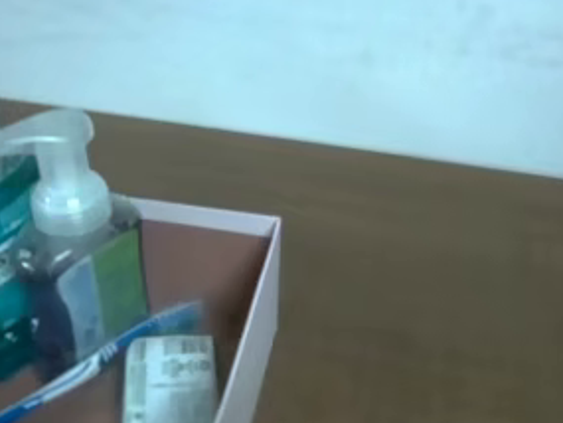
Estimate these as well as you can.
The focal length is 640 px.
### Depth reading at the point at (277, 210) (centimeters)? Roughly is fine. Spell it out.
fifty-seven centimetres

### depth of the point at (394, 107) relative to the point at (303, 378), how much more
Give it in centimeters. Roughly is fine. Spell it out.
twenty-three centimetres

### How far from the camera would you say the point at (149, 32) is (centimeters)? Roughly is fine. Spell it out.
sixty-six centimetres

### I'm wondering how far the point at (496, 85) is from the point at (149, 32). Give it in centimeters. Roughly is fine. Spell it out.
thirty-five centimetres

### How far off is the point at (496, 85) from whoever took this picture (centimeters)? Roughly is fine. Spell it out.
sixty centimetres

